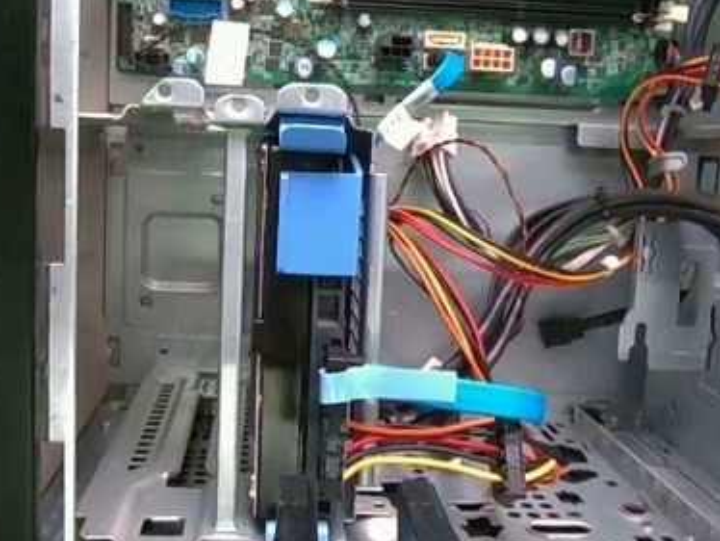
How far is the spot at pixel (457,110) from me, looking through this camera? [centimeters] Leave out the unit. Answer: 34
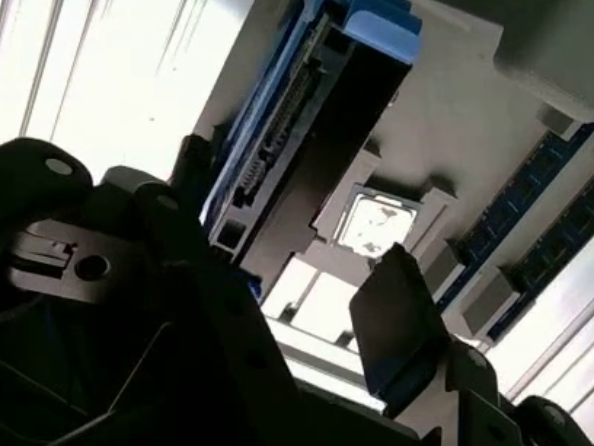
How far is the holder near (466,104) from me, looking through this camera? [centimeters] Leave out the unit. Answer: 29
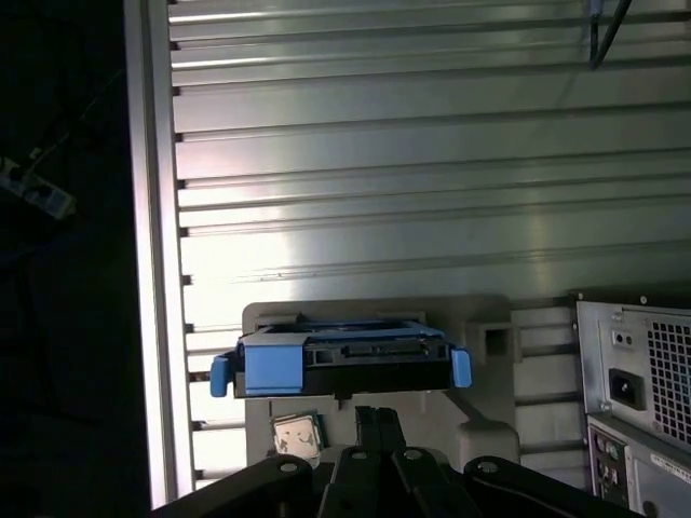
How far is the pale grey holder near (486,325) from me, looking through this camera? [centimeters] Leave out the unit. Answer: 31
